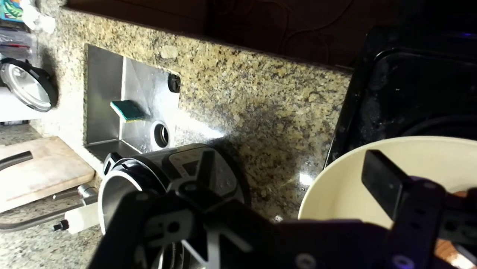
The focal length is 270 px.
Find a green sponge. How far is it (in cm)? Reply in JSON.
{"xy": [128, 110], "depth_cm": 103.3}
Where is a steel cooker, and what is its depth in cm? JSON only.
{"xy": [179, 164], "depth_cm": 44.5}
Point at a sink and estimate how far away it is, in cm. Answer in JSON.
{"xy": [141, 86], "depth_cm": 102.1}
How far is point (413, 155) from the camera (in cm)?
29.7
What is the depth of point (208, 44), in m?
0.575
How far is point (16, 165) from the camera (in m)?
0.969
